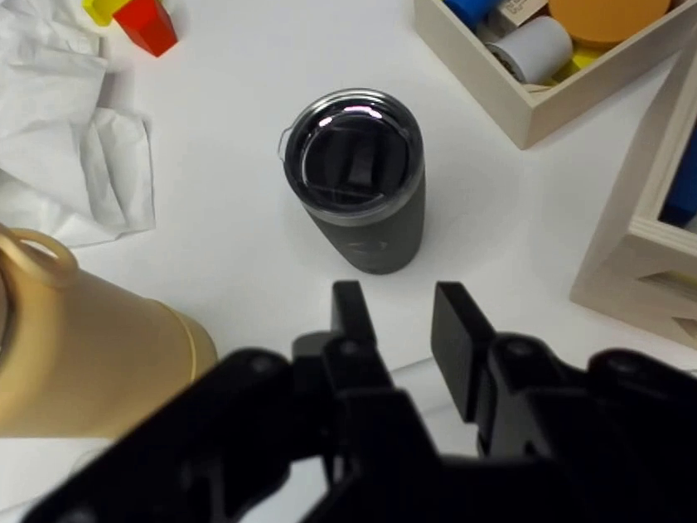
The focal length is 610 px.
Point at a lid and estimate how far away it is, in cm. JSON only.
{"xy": [355, 150], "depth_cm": 31.5}
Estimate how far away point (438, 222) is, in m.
0.430
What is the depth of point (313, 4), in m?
0.507
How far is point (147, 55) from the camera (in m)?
0.535
